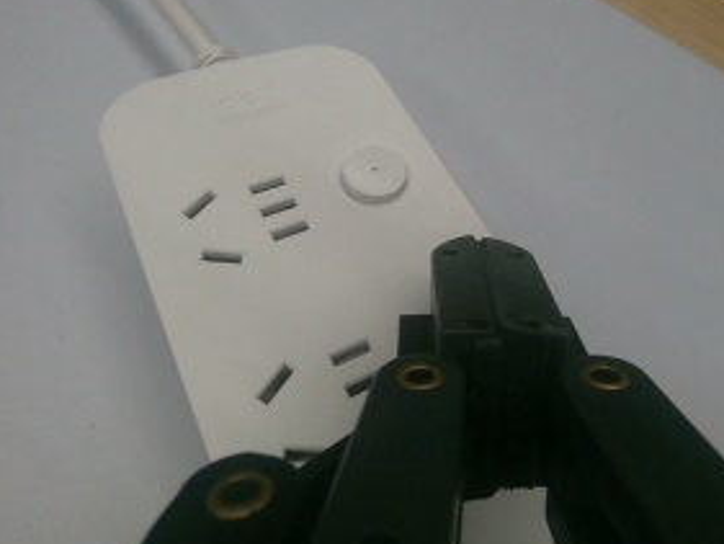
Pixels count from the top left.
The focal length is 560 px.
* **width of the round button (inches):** 0.5
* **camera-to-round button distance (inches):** 4.8
